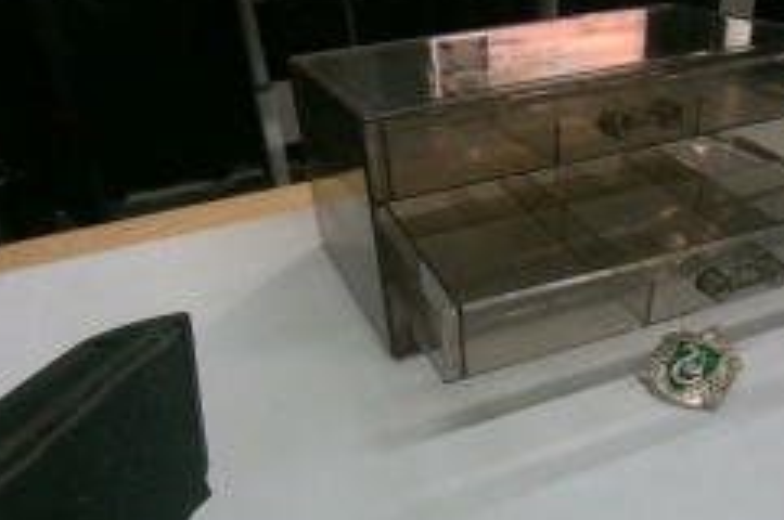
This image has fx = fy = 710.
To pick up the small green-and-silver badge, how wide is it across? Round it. Somewhere near 0.03 m.
